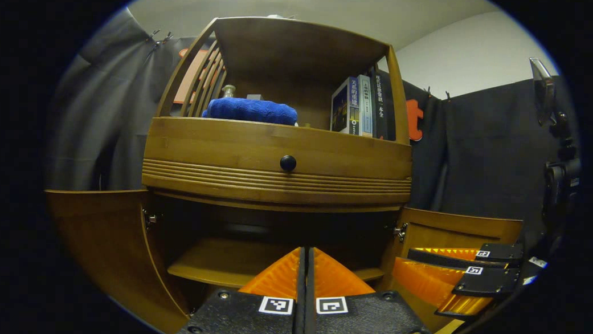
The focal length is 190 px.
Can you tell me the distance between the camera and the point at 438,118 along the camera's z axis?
0.81m

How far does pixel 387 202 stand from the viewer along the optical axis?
30.8 cm

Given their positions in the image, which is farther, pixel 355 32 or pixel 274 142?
pixel 355 32

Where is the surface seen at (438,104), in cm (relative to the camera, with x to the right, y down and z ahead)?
(88.6, -45.3, 82.7)

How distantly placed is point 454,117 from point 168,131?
126.8 cm

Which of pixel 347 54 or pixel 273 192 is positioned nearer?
pixel 273 192

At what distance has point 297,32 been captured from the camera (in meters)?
0.39

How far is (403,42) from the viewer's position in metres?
1.27

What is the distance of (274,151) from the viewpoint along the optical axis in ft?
0.94

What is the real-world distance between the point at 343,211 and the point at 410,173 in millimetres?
168

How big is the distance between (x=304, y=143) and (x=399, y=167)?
193 mm

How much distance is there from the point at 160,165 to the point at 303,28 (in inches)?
20.24

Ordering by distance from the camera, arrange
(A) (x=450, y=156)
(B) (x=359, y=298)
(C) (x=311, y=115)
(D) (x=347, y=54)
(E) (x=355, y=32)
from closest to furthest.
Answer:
(B) (x=359, y=298), (E) (x=355, y=32), (D) (x=347, y=54), (C) (x=311, y=115), (A) (x=450, y=156)

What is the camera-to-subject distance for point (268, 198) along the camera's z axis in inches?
10.99

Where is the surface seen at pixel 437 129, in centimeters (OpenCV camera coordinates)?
(80.5, -24.4, 80.1)

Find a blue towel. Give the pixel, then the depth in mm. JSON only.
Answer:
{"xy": [251, 111], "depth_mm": 308}

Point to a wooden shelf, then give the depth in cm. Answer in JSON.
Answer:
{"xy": [225, 262], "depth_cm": 34.9}

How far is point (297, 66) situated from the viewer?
57.2 centimetres

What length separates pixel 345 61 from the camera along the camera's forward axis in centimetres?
50.0

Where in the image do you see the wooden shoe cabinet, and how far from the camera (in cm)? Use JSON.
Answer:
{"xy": [276, 157], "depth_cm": 28.7}
